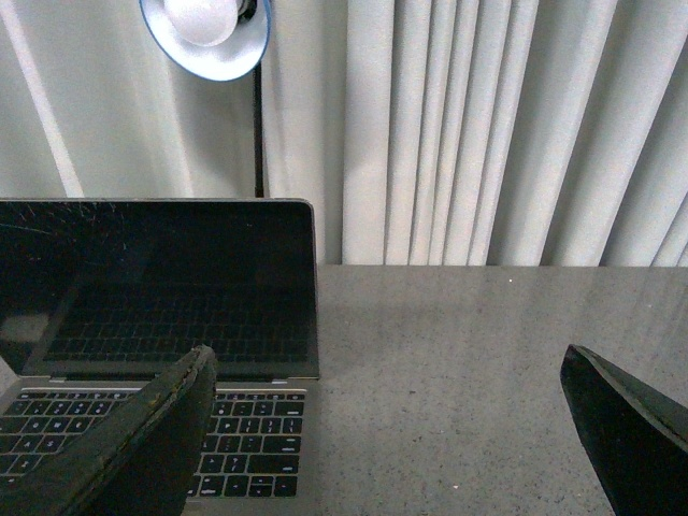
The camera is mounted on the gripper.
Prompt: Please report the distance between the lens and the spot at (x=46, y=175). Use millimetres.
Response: 606 mm.

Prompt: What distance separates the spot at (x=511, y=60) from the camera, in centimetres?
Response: 48.0 cm.

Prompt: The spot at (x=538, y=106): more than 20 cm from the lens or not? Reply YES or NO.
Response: YES.

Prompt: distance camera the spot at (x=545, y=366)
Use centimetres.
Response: 46.0 cm.

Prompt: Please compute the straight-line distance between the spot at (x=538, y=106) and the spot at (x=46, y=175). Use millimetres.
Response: 679 mm.

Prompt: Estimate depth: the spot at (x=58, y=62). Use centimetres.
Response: 48.5 cm.

